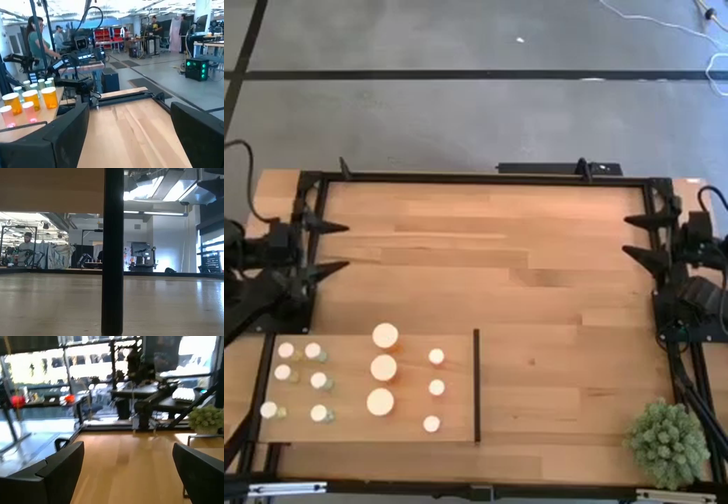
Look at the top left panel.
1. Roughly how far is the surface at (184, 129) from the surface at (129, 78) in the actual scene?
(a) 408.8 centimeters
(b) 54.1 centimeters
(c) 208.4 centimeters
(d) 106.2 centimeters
a
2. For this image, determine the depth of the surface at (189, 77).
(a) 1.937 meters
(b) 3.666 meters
b
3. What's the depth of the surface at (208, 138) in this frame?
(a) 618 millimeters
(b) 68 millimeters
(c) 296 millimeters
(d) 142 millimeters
b
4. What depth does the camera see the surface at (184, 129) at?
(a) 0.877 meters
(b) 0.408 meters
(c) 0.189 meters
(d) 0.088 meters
d
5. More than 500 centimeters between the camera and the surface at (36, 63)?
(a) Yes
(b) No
b
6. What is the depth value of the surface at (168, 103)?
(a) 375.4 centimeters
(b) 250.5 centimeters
b
